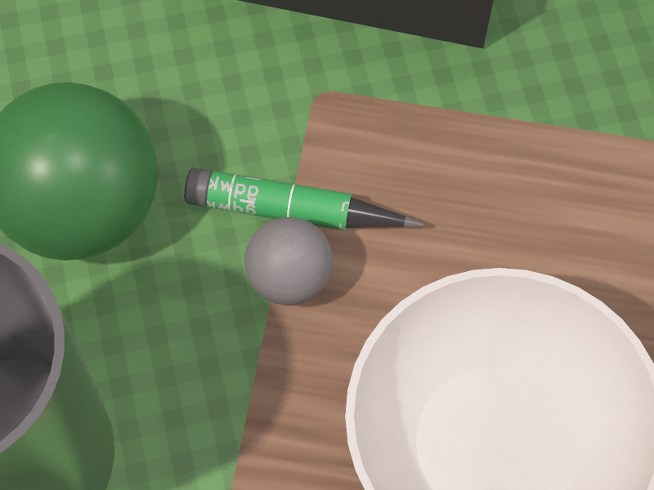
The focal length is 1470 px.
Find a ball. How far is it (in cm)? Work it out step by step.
Position in the image: (73, 171)
Endpoints: (78, 83), (78, 259)
Size in the image = 259 − 83 = 176 px
Physical size ≈ 6.5 cm
Depth = focal length × physical size ÷ size in the image = 1470 × 6.5 ÷ 176 = 54.3 cm
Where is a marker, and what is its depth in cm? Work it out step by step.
Position in the image: (287, 202)
Endpoints: (185, 184), (422, 224)
Size in the image = √((422 − 185)² + (224 − 184)²) = 240 px
Physical size ≈ 9.4 cm
Depth = focal length × physical size ÷ size in the image = 1470 × 9.4 ÷ 240 = 57.6 cm
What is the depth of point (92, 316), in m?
0.564
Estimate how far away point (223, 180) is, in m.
0.572
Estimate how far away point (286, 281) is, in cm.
54.0
